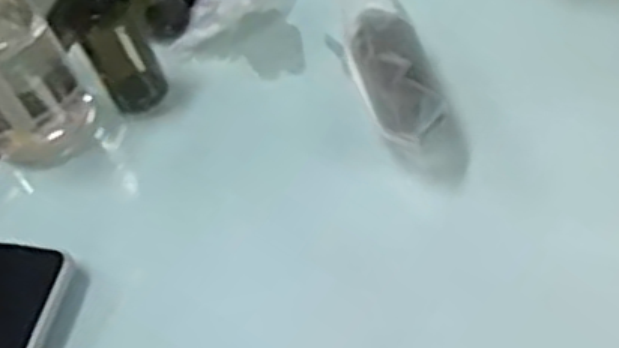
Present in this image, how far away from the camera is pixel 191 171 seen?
65.3 centimetres

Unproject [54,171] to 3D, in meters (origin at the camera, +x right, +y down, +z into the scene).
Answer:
(-0.176, 0.001, 0.661)

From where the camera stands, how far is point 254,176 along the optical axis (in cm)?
63.6

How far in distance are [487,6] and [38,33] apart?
31.9 centimetres

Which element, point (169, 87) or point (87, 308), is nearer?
point (87, 308)

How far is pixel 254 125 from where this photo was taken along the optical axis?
0.655 metres

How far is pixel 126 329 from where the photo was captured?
588 millimetres

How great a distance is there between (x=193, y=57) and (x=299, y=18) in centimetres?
8.9

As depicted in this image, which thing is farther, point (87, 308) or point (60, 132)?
point (60, 132)

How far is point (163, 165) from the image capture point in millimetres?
657

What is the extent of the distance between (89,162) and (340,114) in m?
0.182

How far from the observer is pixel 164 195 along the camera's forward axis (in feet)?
2.119

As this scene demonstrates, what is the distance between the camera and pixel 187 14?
0.710 meters

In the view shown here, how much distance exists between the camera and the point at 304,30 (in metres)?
0.705

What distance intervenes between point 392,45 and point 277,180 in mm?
125

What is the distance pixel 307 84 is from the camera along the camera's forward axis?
0.671m

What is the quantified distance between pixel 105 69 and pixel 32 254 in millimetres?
160

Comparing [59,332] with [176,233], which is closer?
[59,332]

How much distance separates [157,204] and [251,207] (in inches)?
2.68

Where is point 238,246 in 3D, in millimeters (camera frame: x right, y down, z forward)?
(-48, 51, 619)

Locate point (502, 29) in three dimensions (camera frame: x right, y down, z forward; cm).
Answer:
(14.3, -10.8, 64.2)
